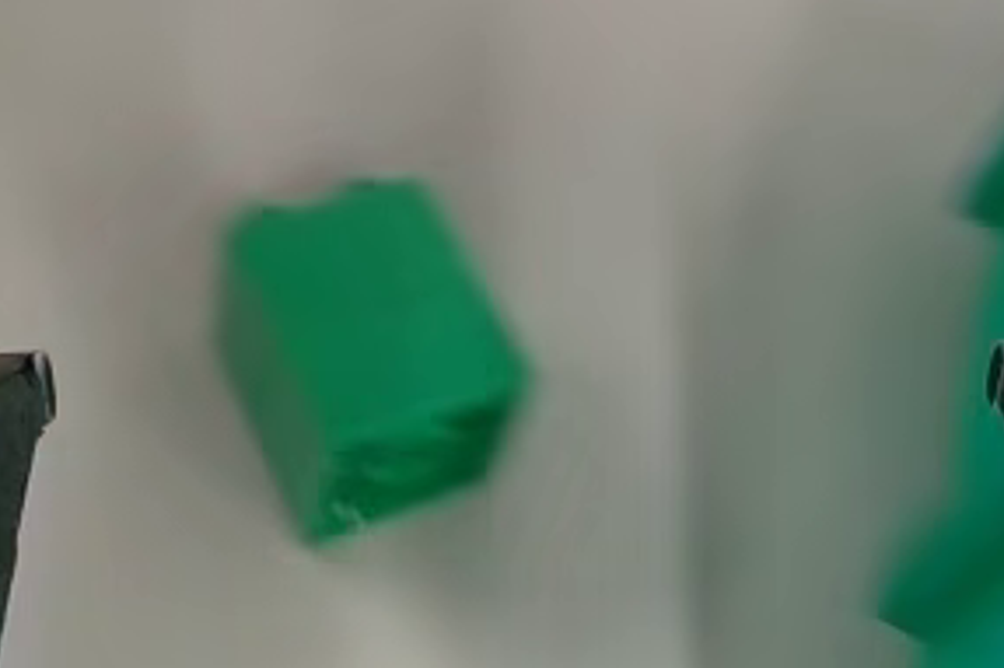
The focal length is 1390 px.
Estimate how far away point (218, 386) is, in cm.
21.5
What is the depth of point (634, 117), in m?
0.267
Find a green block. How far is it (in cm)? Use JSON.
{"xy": [372, 361], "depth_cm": 19.2}
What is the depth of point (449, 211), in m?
0.243
